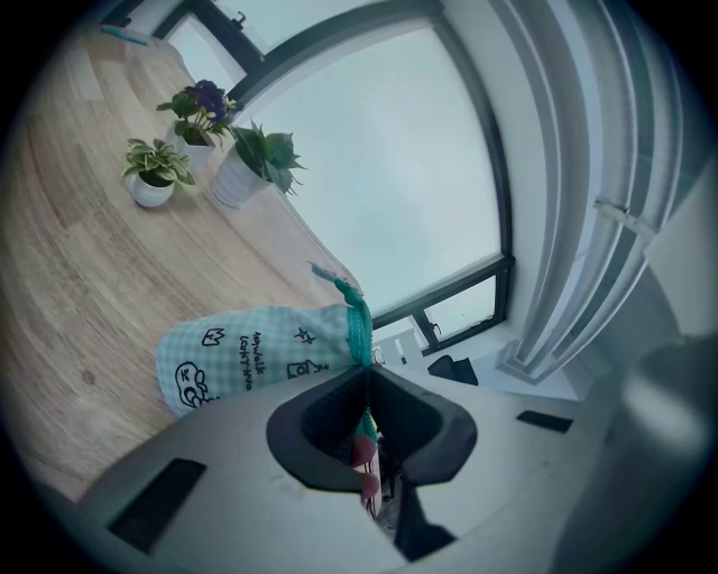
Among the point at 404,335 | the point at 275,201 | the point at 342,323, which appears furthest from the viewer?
the point at 404,335

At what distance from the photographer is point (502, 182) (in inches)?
28.85

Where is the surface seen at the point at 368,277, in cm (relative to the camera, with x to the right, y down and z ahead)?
(4.3, -5.1, 119.9)

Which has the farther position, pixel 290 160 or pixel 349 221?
pixel 349 221

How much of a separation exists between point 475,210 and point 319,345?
47.29 inches

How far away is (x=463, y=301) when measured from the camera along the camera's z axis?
1392 millimetres

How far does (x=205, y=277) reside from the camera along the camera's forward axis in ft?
0.597

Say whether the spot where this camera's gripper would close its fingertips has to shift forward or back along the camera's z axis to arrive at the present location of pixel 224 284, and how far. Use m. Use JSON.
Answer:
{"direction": "forward", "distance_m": 0.097}

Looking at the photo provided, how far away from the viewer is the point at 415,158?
72.4 centimetres

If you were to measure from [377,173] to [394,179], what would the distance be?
3.75 inches

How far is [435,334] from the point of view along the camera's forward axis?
1669mm

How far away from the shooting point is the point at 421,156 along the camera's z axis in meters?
0.717

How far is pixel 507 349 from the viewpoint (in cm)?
156.0

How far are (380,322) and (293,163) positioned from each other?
129.1 cm

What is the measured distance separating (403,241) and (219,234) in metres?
0.966

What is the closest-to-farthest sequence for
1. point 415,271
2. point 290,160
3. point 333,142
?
point 290,160
point 333,142
point 415,271

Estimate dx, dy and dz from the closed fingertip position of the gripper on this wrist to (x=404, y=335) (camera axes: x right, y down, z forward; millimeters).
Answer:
(247, 259, 878)

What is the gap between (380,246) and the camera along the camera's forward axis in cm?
104.5

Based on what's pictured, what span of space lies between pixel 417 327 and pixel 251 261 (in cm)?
155.0

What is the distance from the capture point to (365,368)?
0.332 feet

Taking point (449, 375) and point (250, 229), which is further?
point (449, 375)

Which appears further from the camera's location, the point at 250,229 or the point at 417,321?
the point at 417,321

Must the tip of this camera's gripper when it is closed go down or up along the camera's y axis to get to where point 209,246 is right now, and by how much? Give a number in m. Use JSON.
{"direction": "up", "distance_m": 0.112}

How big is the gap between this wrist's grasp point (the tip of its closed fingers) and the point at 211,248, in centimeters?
27.7

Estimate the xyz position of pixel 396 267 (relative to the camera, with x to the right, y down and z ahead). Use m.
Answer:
(0.237, -0.120, 1.157)

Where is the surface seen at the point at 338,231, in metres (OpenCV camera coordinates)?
(-0.143, -0.315, 0.968)

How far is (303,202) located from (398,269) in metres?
0.748
